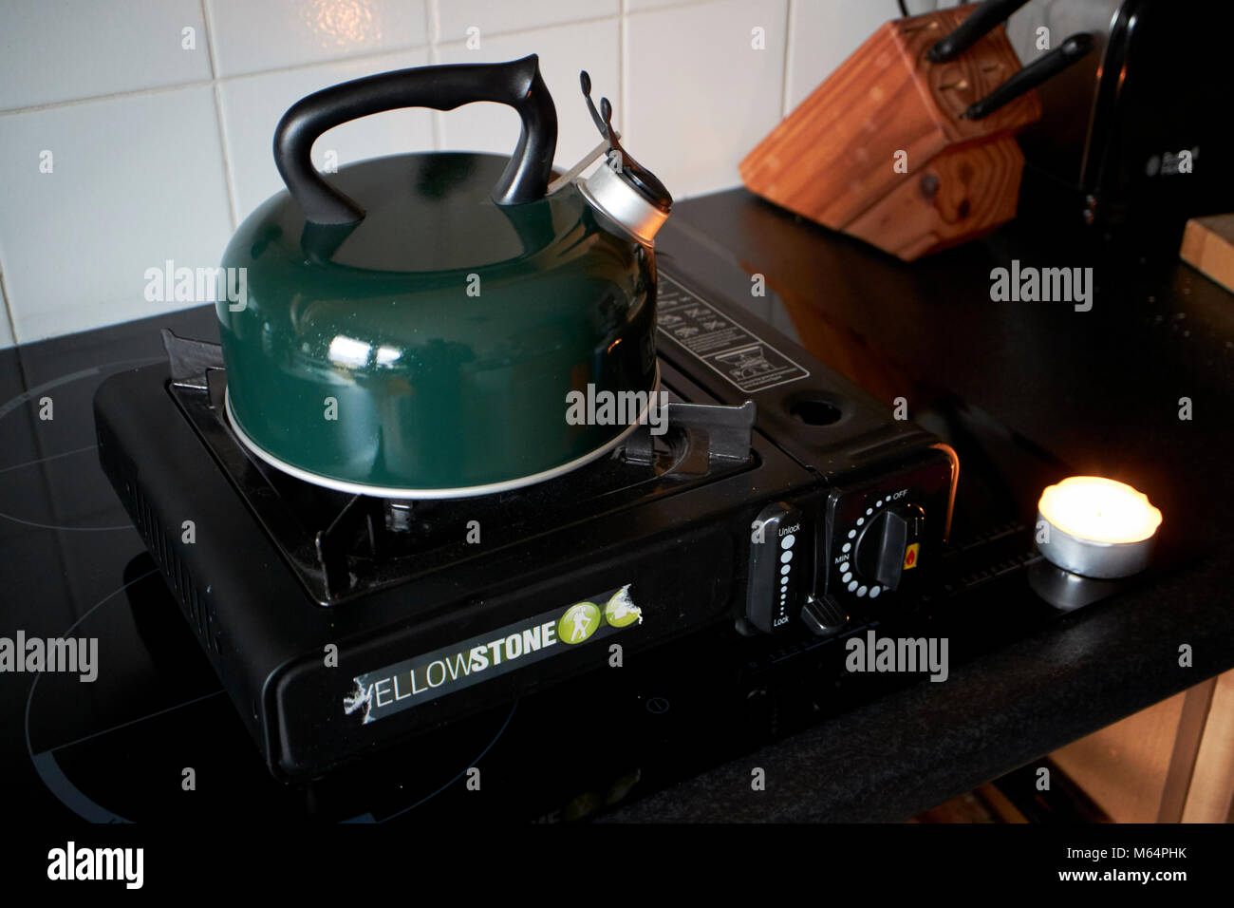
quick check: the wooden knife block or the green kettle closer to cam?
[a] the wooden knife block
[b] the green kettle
[b]
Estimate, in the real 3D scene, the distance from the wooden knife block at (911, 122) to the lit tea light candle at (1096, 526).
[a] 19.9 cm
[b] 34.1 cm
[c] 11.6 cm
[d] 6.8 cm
[b]
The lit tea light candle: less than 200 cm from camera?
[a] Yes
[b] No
[a]
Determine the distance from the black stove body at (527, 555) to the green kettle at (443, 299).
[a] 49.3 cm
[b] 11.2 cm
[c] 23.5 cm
[b]
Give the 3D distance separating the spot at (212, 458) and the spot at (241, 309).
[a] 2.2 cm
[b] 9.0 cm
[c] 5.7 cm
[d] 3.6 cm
[b]
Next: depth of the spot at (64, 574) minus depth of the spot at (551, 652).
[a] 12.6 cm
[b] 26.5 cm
[a]
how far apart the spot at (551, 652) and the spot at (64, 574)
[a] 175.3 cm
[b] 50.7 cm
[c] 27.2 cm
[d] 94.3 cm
[c]
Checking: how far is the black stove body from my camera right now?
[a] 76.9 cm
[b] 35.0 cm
[a]
